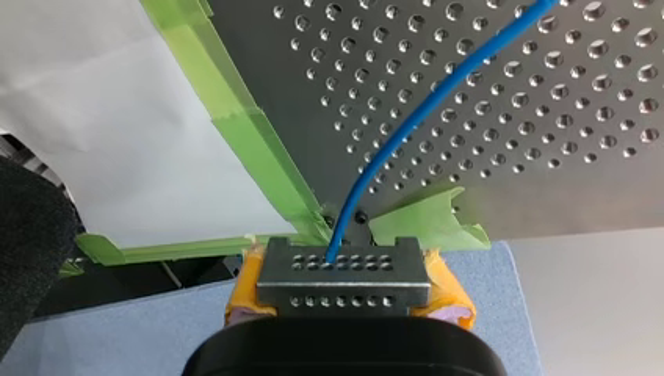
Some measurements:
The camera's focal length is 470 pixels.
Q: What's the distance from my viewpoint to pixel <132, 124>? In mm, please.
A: approximately 373 mm
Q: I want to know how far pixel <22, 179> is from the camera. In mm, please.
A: approximately 488 mm
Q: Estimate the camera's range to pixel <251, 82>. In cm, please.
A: approximately 30.4 cm
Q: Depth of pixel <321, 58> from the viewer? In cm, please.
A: approximately 27.9 cm
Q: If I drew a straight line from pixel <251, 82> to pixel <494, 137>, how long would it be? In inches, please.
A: approximately 6.2 in
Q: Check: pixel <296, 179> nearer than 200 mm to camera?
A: nope
